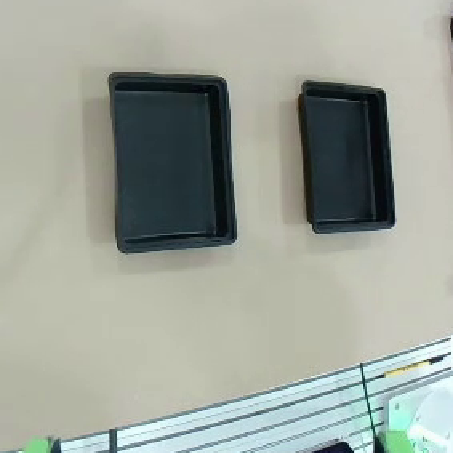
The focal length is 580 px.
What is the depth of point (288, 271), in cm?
71.5
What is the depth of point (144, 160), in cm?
62.4
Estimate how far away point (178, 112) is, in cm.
63.8
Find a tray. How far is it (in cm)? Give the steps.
Position in the image: (170, 119)
Endpoints: (116, 163), (229, 158)
Apparent size = sqrt((229 - 116)^2 + (163 - 158)^2) = 113 px
Actual size: about 12.8 cm
Distance from the camera = focal length * actual size / apparent size = 580 * 12.8 / 113 = 65.7 cm
